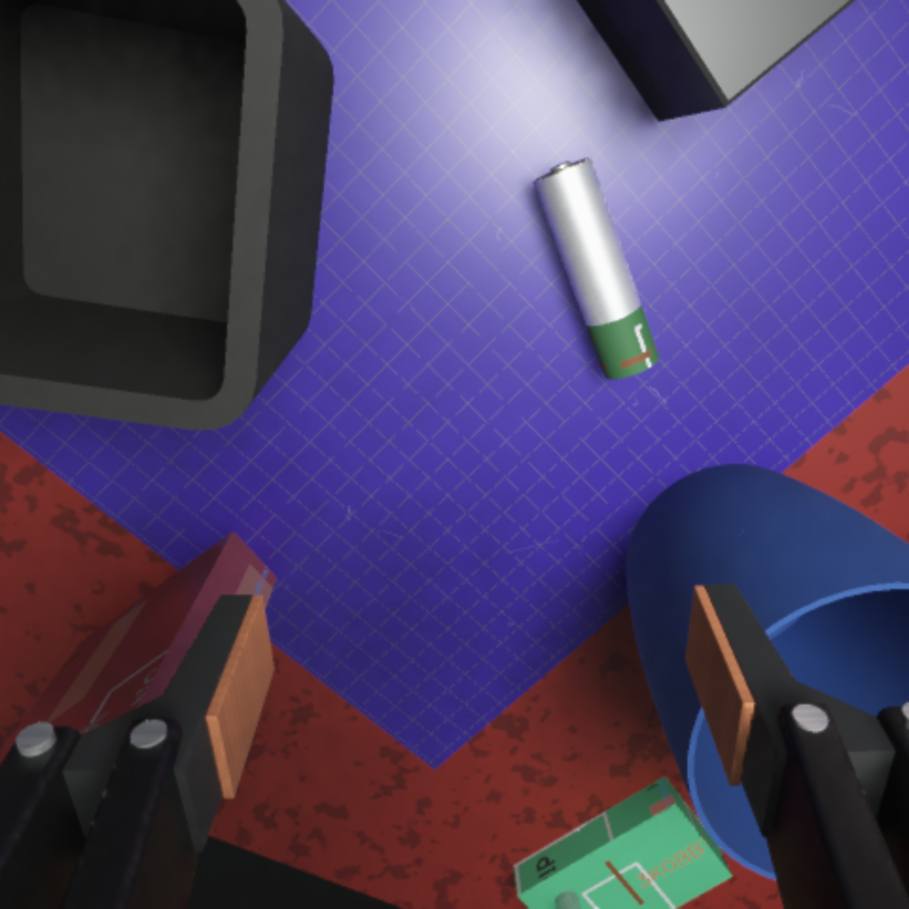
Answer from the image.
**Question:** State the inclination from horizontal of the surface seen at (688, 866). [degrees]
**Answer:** 0°

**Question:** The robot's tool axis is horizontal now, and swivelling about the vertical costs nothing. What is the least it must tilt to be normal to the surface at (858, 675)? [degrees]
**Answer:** 5°

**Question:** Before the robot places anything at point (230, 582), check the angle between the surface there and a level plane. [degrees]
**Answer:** 90°

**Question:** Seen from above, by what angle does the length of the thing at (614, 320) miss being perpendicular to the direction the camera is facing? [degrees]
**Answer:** 67°

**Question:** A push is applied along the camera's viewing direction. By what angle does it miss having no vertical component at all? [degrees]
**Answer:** 71°

